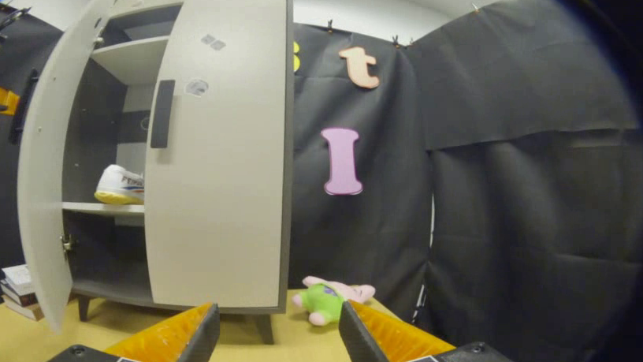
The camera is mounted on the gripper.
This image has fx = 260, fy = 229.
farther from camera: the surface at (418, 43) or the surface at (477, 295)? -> the surface at (418, 43)
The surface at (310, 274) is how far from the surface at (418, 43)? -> 143.8 cm
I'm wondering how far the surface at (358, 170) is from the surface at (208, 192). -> 72.6 cm
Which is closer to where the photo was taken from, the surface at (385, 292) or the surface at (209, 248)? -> the surface at (209, 248)
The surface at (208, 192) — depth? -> 41.3 cm
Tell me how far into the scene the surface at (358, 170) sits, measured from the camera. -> 104.4 cm
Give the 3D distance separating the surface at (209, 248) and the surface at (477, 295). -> 100.0 cm
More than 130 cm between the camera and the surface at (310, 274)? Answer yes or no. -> no
